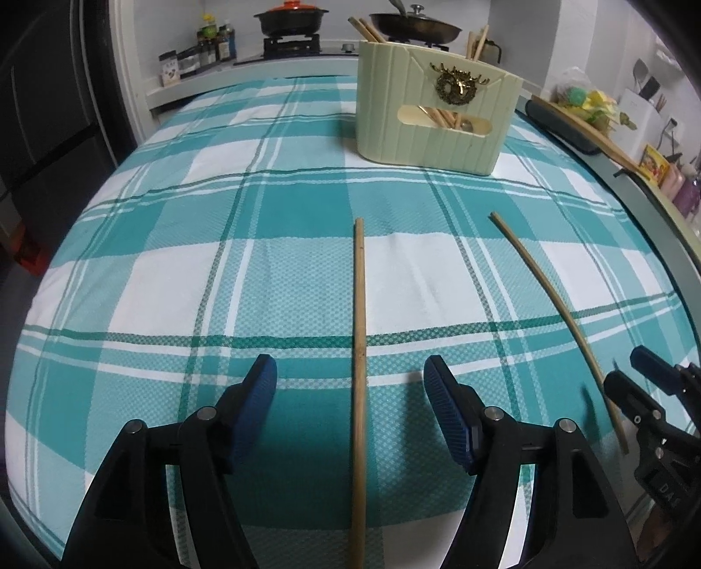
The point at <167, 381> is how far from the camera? 117 mm or so.
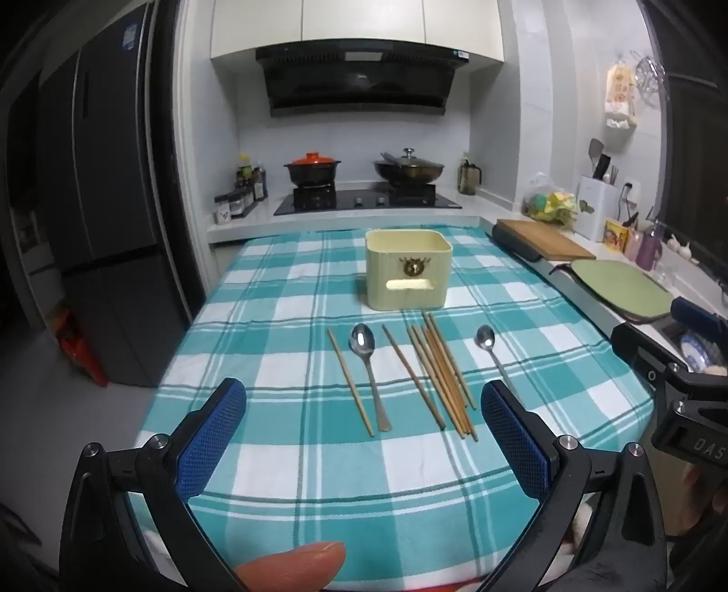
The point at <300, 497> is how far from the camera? 240 mm or so.
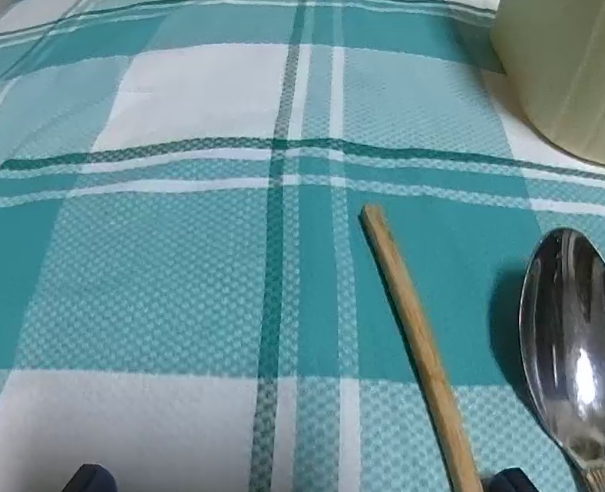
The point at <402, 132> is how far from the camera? 185 mm or so.
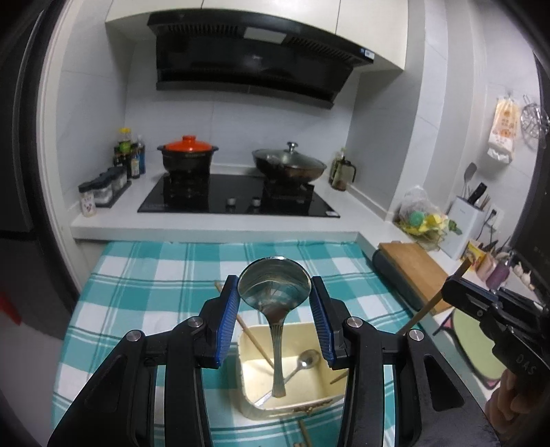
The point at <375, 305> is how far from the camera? 494 mm or so.
